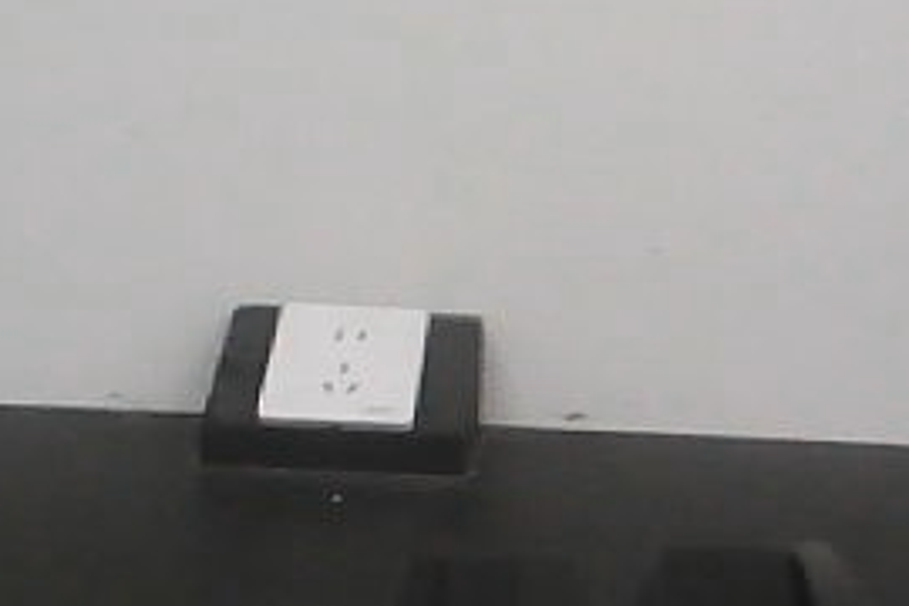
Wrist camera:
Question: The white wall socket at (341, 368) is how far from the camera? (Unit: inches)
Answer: 36.5 in or so.

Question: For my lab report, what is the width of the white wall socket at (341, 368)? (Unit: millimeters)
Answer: 86 mm, roughly.

